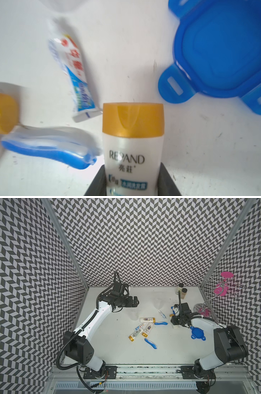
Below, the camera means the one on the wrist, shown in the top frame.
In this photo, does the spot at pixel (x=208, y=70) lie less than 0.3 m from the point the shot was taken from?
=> Yes
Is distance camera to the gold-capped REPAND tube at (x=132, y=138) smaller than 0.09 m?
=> Yes
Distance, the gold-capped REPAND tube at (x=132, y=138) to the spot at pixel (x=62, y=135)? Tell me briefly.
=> Estimated: 0.106 m.
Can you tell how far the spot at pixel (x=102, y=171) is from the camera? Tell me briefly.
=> About 0.070 m from the camera.
